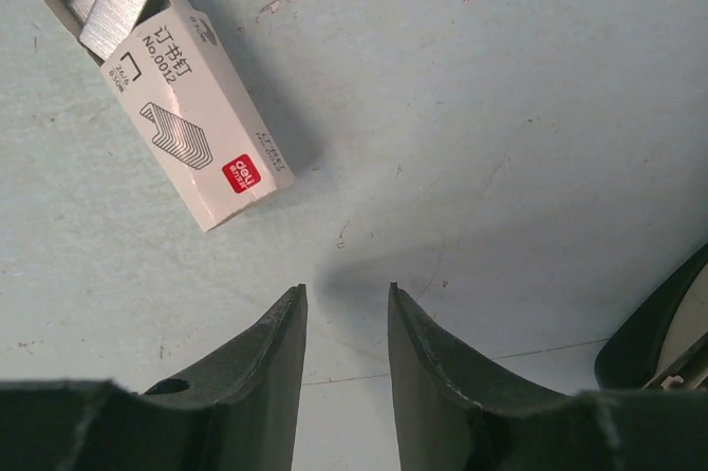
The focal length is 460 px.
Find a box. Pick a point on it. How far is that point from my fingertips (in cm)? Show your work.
Where the fingertips would meet: pixel (345, 296), depth ≈ 14.9 cm
Box: pixel (170, 75), depth ≈ 11.8 cm
Ahead = object depth - fingertip depth = 11.8 - 14.9 = -3.1 cm
Right of the fingertips ≈ -4.5 cm
Down from the fingertips ≈ -6.1 cm
Distance = √(ahead² + right² + down²) = √((-3.1)² + (-4.5)² + (-6.1)²) = 8.2 cm
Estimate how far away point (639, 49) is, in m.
0.12
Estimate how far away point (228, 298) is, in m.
0.17
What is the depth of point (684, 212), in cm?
13.7
